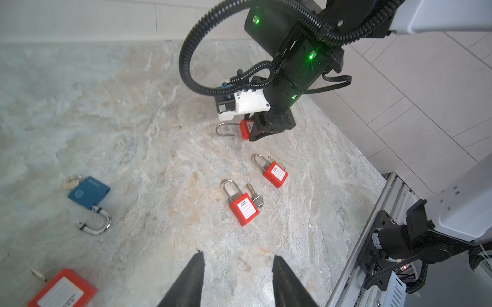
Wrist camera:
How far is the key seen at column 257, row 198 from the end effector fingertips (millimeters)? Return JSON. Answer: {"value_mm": 273}
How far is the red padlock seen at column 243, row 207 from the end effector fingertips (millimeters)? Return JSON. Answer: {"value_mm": 233}
